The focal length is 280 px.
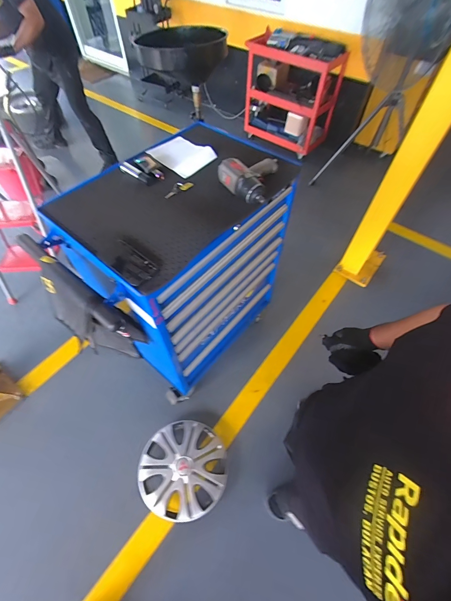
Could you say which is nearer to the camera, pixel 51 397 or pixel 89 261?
pixel 89 261

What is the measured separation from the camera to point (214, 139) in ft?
3.688

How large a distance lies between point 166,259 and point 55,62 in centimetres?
237.4

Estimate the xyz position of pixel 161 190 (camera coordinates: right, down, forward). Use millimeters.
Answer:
(-192, -328, 845)

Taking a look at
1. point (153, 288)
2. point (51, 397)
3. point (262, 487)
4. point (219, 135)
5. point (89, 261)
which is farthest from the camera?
point (51, 397)

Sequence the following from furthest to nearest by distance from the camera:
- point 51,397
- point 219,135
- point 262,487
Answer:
point 51,397, point 262,487, point 219,135

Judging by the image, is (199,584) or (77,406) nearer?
(199,584)

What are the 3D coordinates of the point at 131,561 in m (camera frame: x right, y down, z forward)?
(-0.374, 1.037, 1.128)

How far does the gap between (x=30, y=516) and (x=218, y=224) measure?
1555 millimetres

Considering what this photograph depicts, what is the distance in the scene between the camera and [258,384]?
156.4 cm

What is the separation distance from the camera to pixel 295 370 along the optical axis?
1.647 meters

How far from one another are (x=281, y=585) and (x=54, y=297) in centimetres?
139.3

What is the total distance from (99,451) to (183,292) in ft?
3.879

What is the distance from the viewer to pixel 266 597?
1.128 meters

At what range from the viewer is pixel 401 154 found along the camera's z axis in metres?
1.822

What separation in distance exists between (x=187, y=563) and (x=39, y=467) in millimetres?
823

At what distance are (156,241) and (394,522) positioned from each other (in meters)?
0.679

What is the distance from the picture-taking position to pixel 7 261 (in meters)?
1.671

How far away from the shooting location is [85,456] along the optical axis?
1.458m

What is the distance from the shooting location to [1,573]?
1154 mm

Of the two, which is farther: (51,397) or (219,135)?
(51,397)

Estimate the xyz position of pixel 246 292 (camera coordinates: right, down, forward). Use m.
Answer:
(0.097, -0.037, 1.287)

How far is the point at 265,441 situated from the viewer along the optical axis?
4.548ft
